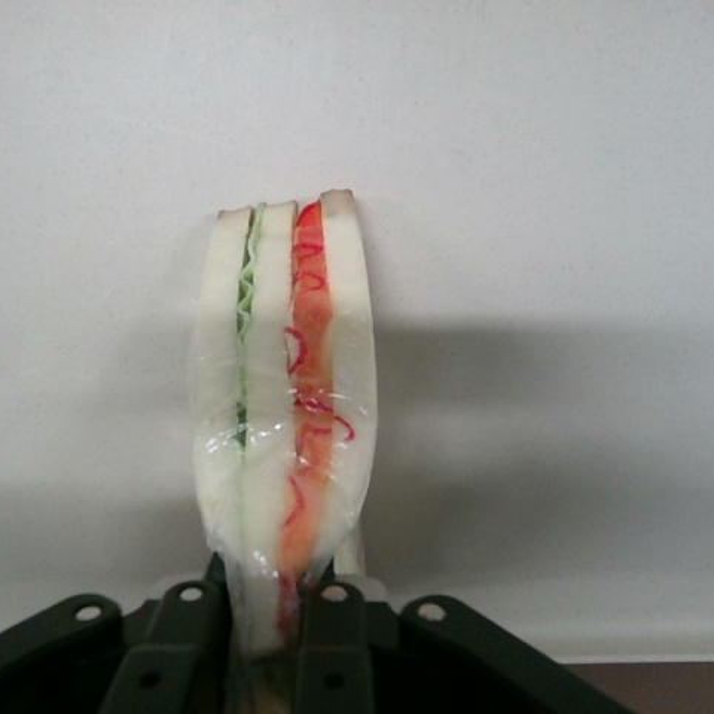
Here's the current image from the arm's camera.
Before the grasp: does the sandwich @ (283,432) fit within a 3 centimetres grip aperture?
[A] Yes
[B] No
B
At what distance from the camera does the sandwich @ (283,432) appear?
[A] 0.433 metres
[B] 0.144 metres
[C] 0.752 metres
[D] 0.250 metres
B
